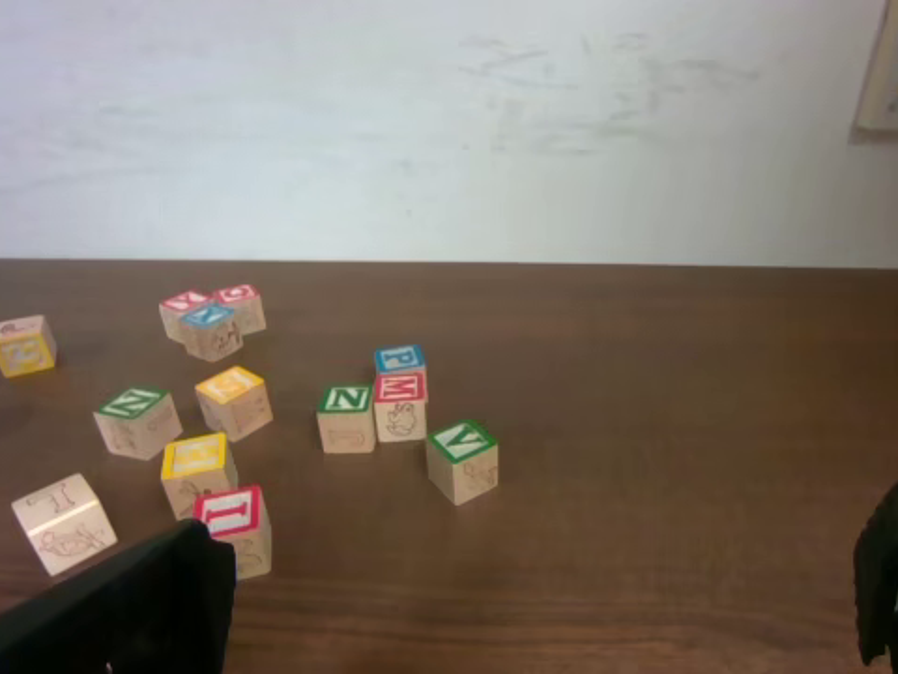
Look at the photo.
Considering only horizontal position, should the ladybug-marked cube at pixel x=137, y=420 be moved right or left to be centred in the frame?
Right.
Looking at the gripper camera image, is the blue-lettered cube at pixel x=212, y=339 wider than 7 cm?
No.
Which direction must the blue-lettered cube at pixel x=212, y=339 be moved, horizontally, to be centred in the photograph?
Right.
